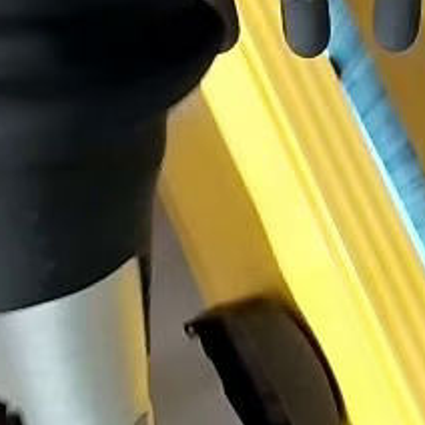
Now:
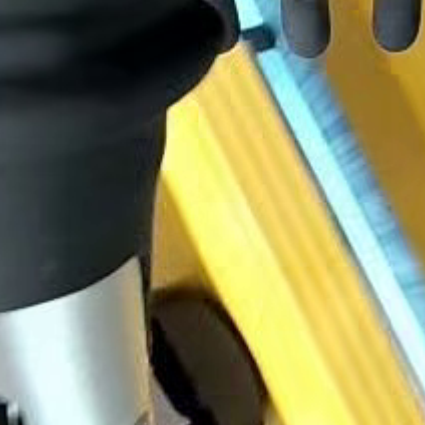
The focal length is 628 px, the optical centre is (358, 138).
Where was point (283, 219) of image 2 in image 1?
[362, 223]
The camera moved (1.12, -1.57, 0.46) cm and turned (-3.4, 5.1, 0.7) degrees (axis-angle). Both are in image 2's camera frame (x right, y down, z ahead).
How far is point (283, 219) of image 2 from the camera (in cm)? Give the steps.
In image 1: (362, 223)
Lens distortion: small
With the camera's turn undone = (362, 223) rotated by (3.4, -5.1, -0.7) degrees = (307, 186)
Parallax in y = 186 - 219 = -33 px
Pixels from centre = 186 - 138 = 48 px
Depth = (focal length * move down - pixels from centre * move ahead) / parallax = (628 * (-1.57) - 48 * 0.46) / (-33) = (-985.96 - 22.08) / (-33) = -1008.04 / (-33) = 30.5 cm
